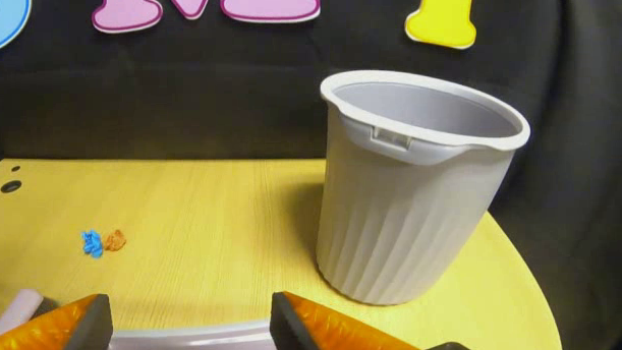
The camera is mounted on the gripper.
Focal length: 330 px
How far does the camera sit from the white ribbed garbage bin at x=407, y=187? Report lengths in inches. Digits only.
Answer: 10.4
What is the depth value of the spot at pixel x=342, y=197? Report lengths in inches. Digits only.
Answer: 12.4
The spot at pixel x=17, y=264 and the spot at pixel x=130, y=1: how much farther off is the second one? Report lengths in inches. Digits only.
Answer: 3.6
